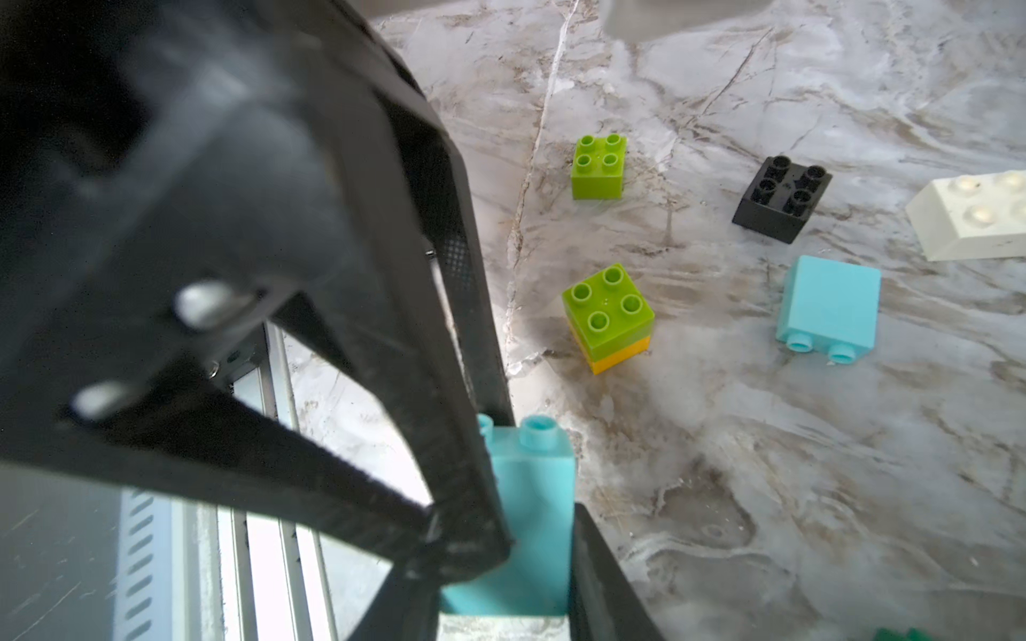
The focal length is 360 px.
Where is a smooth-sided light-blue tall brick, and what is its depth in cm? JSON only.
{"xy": [831, 292], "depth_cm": 16.6}
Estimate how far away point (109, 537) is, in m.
0.224
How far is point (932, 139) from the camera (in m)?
0.199
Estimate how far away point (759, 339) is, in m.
0.180
